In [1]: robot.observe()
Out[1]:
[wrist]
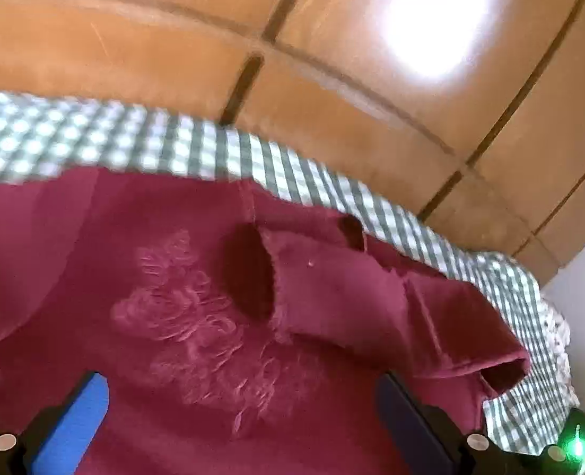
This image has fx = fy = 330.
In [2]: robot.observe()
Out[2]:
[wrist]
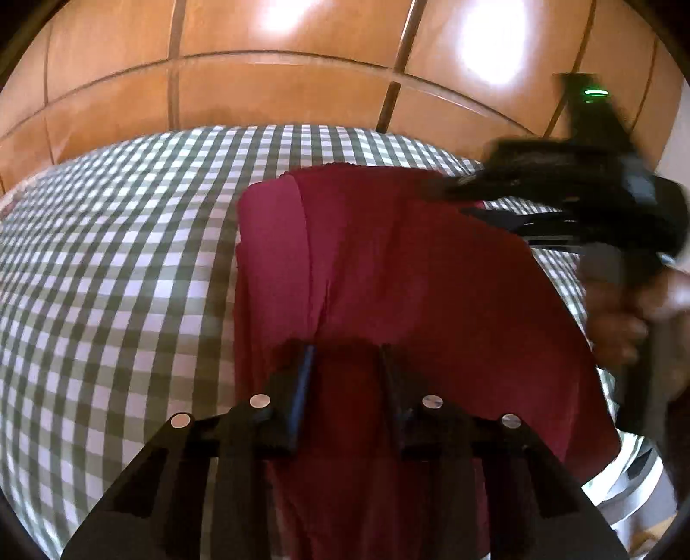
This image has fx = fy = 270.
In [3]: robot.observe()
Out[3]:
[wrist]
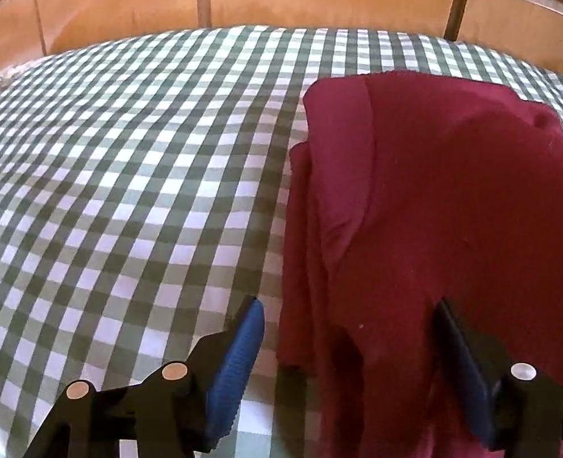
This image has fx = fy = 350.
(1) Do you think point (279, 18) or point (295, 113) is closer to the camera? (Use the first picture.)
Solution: Looks like point (279, 18).
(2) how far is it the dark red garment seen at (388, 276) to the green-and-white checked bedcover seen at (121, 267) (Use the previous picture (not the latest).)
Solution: I get 0.213 m.
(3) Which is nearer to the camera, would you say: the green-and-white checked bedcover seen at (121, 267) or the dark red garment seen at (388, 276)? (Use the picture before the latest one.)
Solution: It looks like the dark red garment is nearer.
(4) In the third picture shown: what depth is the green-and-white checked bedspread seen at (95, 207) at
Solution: The depth is 0.241 m.
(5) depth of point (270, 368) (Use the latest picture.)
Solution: 0.163 m or so.
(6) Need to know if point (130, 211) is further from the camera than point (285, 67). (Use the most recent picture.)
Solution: No
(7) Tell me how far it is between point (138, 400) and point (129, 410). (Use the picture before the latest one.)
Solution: ~0.010 m
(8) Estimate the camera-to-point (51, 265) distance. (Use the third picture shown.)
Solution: Point (51, 265) sits about 0.210 m away.
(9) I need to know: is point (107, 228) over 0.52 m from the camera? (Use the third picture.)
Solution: No
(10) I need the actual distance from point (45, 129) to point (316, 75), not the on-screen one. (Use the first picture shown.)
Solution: Just about 0.298 m.
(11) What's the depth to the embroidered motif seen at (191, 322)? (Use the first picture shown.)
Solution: Looks like 0.183 m.
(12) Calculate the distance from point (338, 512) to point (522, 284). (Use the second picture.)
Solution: Estimated: 0.158 m.
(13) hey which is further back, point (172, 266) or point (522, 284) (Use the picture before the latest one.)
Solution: Point (172, 266) lies farther out.
